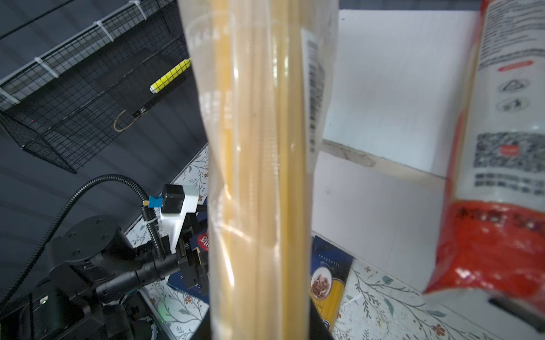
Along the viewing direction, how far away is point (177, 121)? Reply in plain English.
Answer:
Point (177, 121) has a depth from the camera of 24.6 inches.
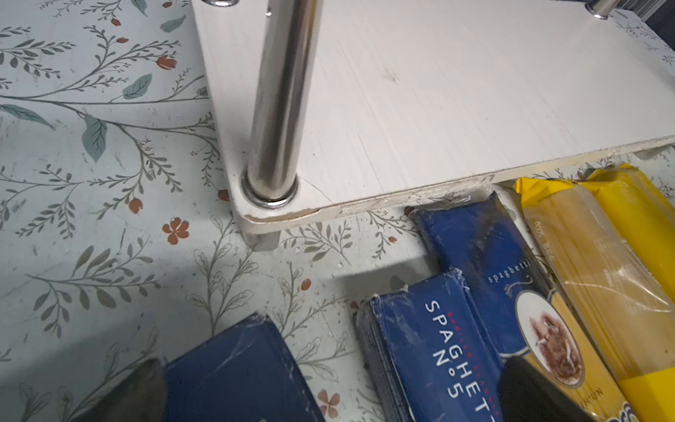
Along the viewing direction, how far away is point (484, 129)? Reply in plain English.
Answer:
Point (484, 129) has a depth from the camera of 9.8 inches.
